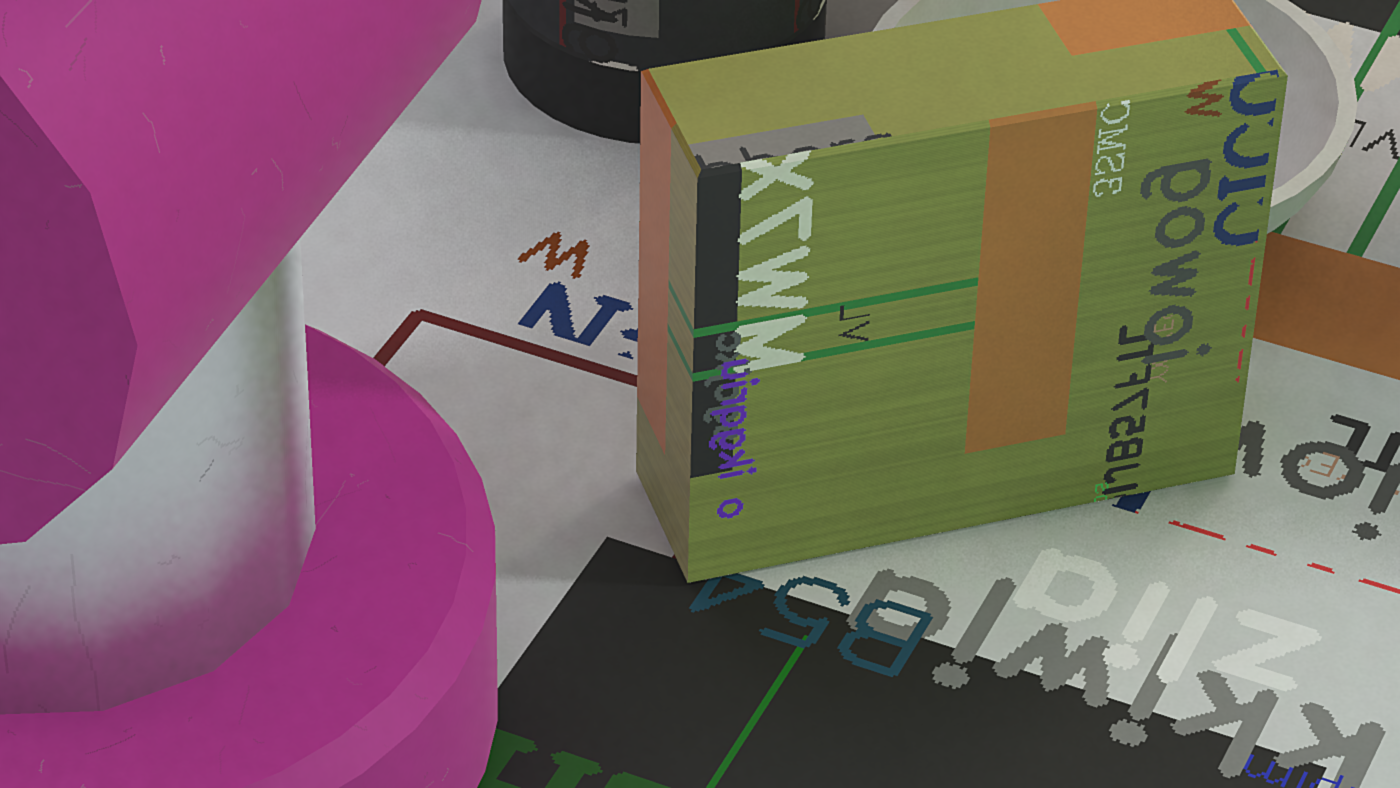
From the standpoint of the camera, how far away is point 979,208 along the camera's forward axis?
59.2 centimetres

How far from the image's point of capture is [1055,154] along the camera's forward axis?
590 mm

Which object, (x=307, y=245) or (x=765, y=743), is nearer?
(x=765, y=743)

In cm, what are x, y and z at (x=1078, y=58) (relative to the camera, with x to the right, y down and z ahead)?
(5.4, -4.8, 59.5)

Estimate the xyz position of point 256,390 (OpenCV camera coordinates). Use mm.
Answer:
(-57, 0, 537)

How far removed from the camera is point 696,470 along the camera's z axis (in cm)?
60.7

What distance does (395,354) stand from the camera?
0.662m

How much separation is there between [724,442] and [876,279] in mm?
33

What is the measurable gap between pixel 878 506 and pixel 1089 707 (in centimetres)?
4.6

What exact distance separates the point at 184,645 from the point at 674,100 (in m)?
0.104

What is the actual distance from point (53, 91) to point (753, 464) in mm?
175

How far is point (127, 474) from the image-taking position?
526 millimetres

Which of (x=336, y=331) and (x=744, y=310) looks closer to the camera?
(x=744, y=310)

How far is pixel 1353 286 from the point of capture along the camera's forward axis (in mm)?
680

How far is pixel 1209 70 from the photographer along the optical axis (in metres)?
0.594

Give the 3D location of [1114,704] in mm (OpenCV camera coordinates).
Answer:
(60, 45, 604)

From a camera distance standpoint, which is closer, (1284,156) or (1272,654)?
(1272,654)

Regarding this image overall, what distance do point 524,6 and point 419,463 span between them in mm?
138

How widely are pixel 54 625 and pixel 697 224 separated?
10.6cm

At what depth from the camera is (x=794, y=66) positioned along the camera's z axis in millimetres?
592

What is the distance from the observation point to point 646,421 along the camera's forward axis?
627mm
